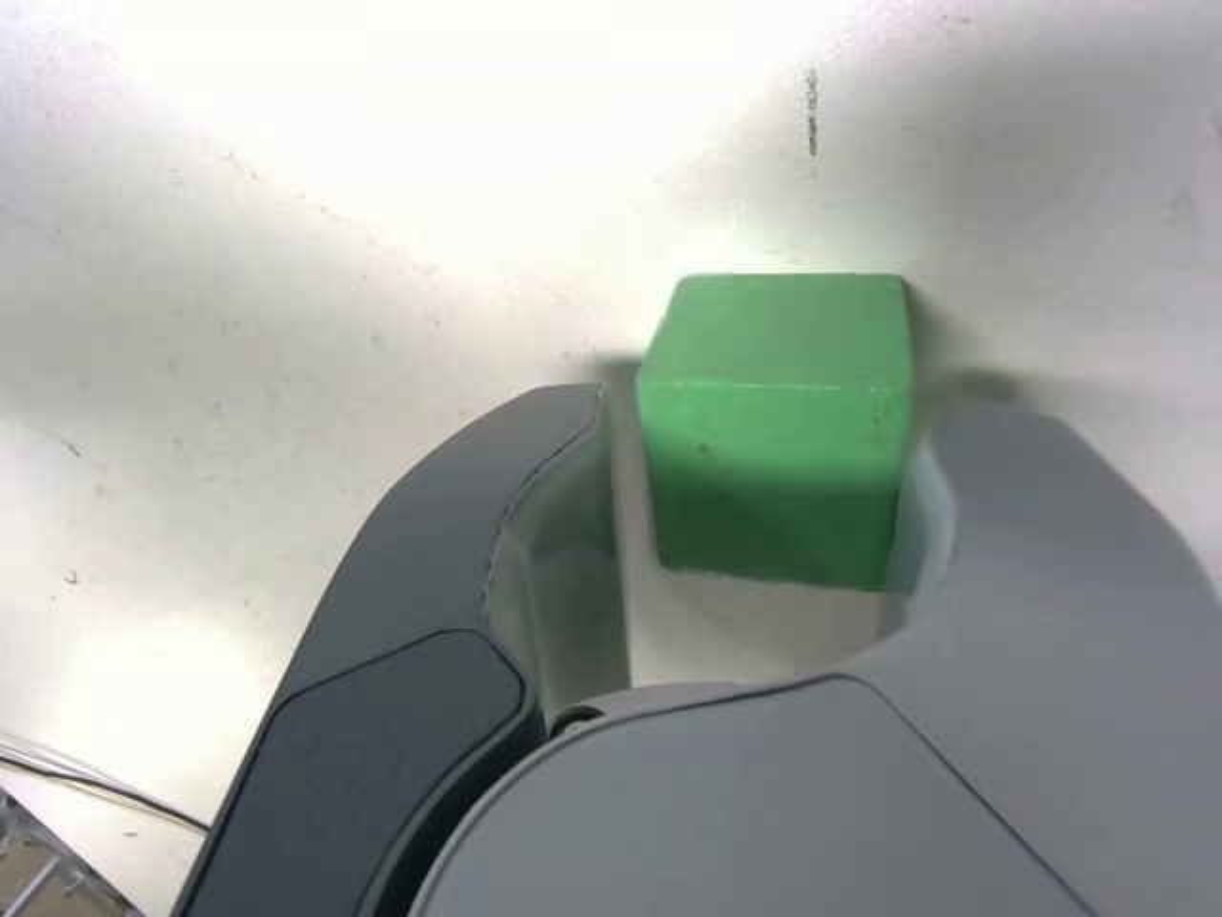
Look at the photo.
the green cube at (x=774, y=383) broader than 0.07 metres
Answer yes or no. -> no
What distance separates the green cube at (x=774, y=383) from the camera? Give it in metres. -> 0.10 metres, roughly.
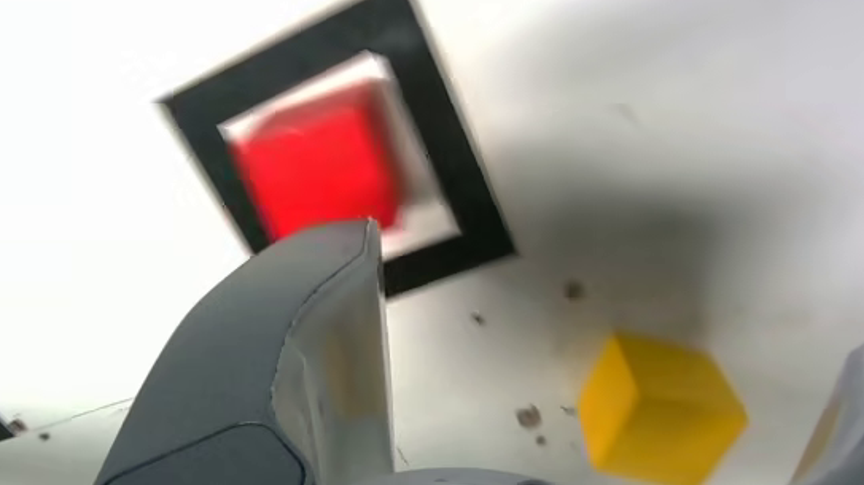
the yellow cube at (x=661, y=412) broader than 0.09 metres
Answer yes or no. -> no
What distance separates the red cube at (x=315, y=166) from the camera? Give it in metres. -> 0.18 metres, roughly.
